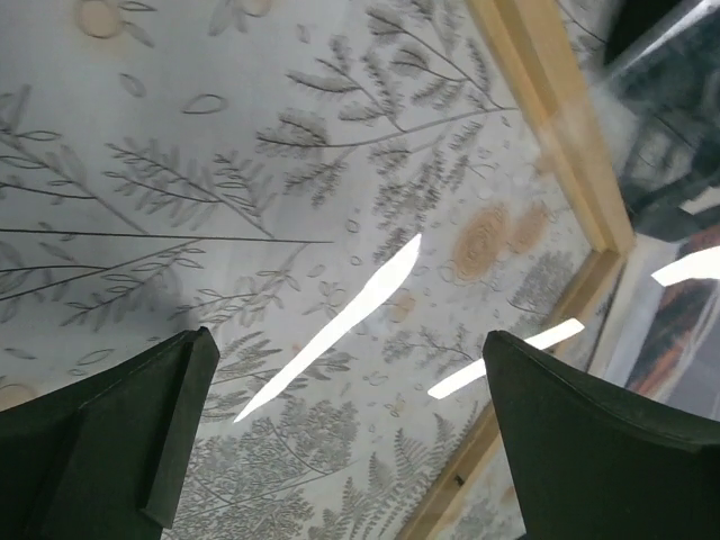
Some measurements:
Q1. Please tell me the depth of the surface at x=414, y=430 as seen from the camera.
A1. 10.8in

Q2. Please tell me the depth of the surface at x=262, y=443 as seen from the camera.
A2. 7.7in

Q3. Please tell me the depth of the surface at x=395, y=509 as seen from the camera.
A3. 12.1in

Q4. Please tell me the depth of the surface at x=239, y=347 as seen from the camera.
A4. 6.5in

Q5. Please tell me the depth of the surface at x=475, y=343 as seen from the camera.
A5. 10.9in

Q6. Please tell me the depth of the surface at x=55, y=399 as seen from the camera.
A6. 3.4in

